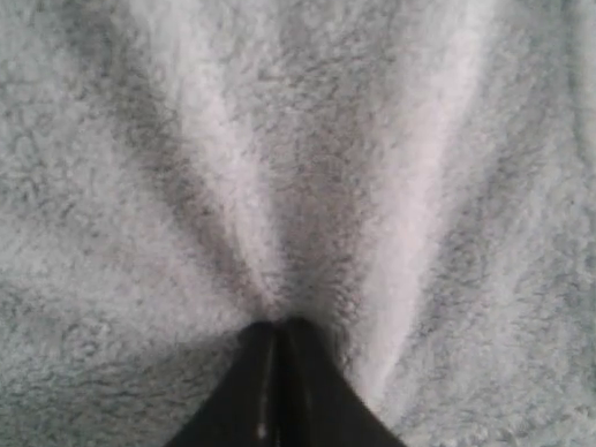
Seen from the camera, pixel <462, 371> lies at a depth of 12.5 cm.
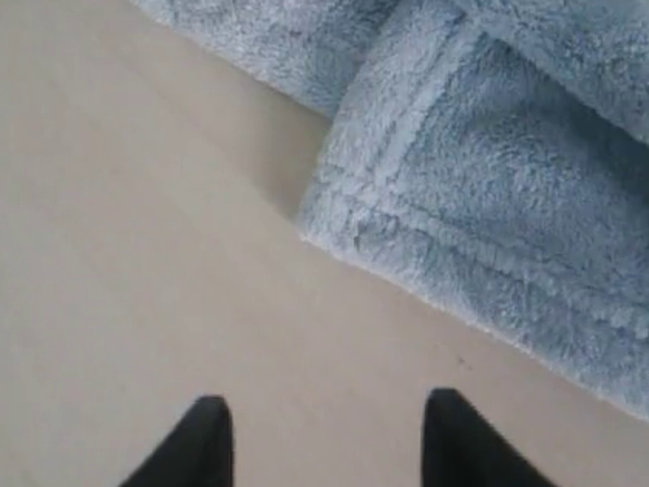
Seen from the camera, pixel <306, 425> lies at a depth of 20.4 cm.
